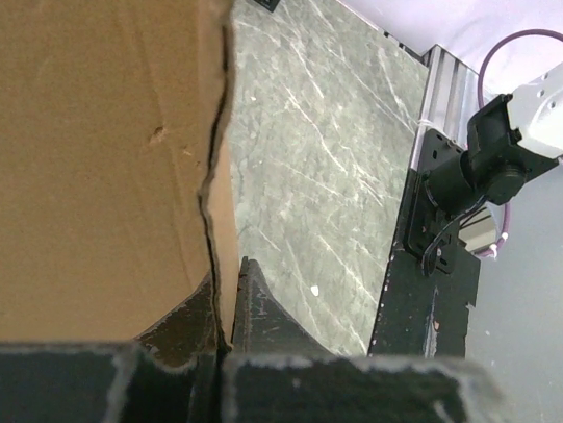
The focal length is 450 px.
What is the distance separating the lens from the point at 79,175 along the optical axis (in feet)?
0.402

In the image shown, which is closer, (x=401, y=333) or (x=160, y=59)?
(x=160, y=59)

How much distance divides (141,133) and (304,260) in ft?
1.118

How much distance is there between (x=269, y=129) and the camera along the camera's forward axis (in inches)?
19.26

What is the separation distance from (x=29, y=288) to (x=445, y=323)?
44.4cm

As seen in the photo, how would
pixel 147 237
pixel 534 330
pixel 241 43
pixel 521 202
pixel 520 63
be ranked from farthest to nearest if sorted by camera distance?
pixel 520 63 → pixel 521 202 → pixel 534 330 → pixel 241 43 → pixel 147 237

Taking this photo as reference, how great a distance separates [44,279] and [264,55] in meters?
0.440

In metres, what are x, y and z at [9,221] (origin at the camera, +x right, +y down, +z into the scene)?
(-0.083, 0.003, 0.133)

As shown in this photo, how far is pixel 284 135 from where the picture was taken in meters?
0.497

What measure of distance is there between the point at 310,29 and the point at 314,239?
299mm

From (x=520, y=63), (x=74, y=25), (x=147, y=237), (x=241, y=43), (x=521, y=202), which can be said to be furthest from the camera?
(x=520, y=63)

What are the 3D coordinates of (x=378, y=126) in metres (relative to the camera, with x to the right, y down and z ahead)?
(0.122, -0.108, 0.579)

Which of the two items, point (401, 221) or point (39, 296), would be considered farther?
point (401, 221)

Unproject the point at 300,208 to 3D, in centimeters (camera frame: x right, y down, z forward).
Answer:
(1.9, -0.3, 46.6)

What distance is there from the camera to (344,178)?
51.4 centimetres

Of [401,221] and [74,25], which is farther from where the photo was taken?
[401,221]

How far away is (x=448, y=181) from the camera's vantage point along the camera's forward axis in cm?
52.7

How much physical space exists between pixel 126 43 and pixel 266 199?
1.154 ft

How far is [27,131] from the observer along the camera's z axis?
11.4 centimetres

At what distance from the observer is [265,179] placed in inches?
18.09

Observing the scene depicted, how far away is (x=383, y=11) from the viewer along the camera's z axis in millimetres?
685

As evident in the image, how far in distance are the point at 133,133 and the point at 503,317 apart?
0.545 m

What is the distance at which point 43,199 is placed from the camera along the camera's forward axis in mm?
128
